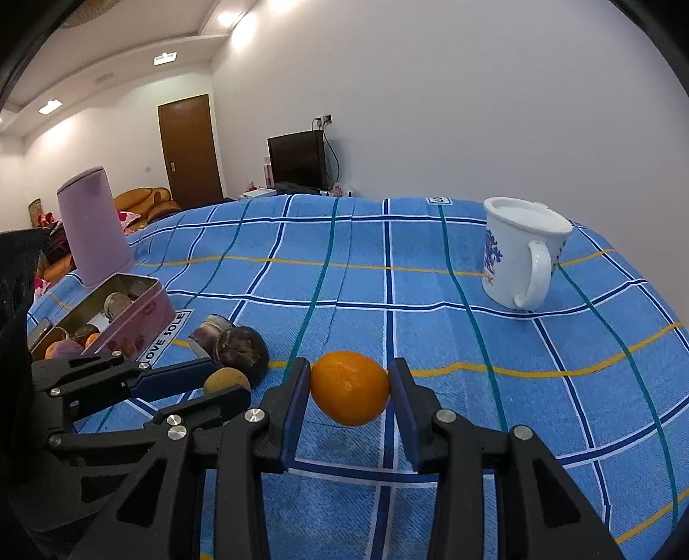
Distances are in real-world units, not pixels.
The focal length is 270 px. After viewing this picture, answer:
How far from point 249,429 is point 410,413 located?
52 mm

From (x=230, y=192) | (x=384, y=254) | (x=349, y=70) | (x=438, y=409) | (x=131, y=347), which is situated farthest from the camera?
(x=230, y=192)

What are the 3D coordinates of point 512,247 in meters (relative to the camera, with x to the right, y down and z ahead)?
(0.149, -0.045, 0.203)

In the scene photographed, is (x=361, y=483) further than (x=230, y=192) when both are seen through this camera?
No

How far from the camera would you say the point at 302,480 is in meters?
0.121

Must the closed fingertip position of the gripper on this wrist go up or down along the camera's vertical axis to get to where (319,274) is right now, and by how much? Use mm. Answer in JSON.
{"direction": "up", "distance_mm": 62}

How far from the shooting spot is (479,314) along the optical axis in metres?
0.225

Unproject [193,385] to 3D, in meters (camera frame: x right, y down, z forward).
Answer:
(-0.093, 0.053, 0.133)

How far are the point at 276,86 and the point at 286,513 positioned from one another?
2.665 meters

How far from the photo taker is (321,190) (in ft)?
5.658

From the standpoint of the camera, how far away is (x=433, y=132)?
3.496 ft

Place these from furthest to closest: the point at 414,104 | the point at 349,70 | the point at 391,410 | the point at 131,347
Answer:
1. the point at 349,70
2. the point at 414,104
3. the point at 131,347
4. the point at 391,410

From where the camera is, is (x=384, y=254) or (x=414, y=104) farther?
(x=414, y=104)

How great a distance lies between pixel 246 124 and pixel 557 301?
3.295m

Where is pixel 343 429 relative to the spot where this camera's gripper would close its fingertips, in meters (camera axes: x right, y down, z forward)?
(-0.003, 0.045, 0.020)

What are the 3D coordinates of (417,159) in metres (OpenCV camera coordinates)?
(0.363, -0.717, 1.216)

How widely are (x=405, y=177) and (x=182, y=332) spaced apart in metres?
1.386

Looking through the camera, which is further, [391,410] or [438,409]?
[391,410]

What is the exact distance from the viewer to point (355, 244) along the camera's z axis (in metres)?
0.341

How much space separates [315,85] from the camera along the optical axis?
1451 mm

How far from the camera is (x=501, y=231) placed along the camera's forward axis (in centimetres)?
20.8

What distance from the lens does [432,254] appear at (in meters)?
0.319

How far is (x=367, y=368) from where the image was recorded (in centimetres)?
11.4

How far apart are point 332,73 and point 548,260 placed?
73.11 inches

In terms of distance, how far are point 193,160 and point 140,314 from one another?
14.400 ft

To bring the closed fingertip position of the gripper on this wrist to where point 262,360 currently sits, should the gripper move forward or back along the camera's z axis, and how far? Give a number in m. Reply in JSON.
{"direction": "forward", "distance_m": 0.052}

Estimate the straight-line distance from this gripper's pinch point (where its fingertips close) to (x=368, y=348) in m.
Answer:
0.079
